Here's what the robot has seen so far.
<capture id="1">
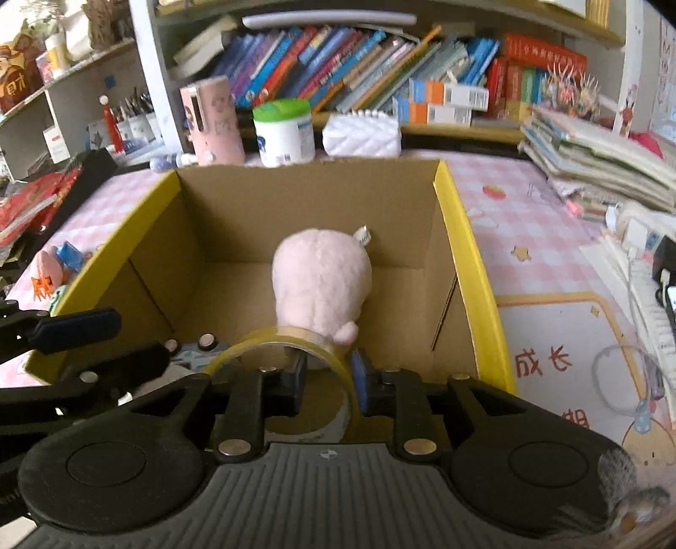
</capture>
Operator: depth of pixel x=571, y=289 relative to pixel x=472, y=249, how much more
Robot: around 120 mm
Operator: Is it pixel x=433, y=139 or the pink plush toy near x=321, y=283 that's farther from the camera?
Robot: pixel x=433, y=139
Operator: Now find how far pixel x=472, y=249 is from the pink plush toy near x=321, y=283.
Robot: around 100 mm
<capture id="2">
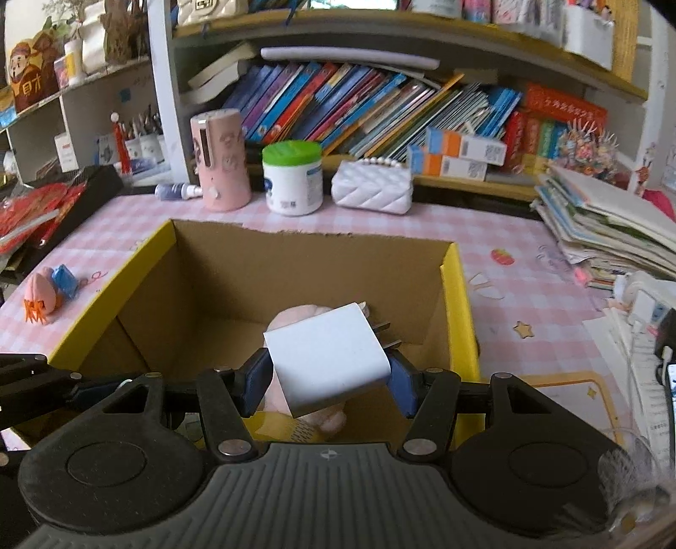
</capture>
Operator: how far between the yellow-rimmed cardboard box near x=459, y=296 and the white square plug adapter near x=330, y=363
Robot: around 99 mm
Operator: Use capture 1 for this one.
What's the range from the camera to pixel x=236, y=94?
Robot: around 548 mm
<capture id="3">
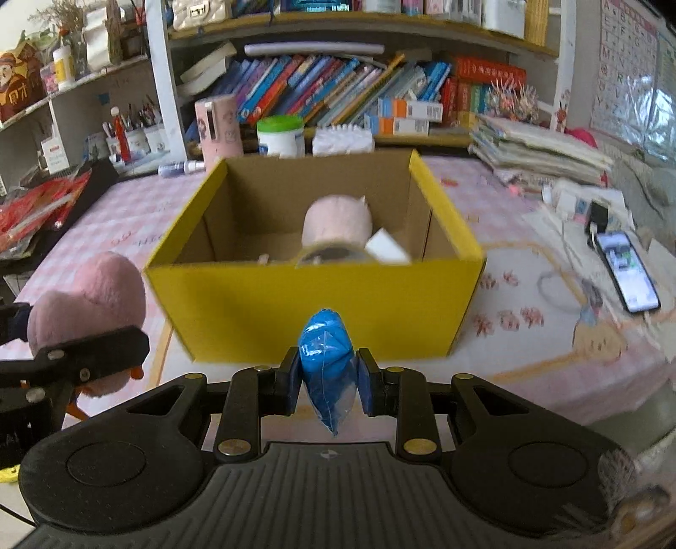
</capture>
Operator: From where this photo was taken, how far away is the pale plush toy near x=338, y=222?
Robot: around 323 mm
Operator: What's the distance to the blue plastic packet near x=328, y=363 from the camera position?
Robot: around 118 mm
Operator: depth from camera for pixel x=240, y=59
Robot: around 588 mm
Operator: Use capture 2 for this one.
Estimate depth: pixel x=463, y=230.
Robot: around 458 mm
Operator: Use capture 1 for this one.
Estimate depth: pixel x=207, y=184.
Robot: around 262 mm
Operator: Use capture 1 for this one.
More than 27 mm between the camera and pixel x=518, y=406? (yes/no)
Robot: yes
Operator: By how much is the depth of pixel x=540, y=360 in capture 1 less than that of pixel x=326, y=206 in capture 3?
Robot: 118 mm
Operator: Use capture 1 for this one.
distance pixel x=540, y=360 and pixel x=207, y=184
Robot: around 334 mm
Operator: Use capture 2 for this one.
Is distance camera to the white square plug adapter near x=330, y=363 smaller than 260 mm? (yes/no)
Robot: yes
